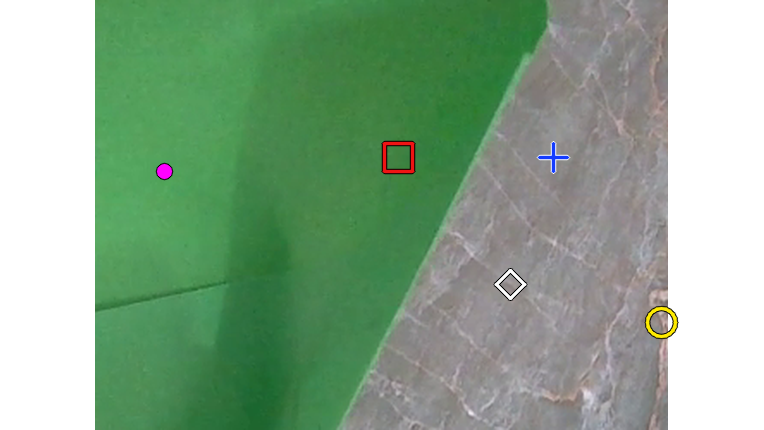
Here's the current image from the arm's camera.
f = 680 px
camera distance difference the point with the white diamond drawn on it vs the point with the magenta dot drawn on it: 31 mm.
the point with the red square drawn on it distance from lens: 143 mm.
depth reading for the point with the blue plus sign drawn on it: 158 mm.
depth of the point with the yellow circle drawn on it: 164 mm.
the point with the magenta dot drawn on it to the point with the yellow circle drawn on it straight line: 119 mm.
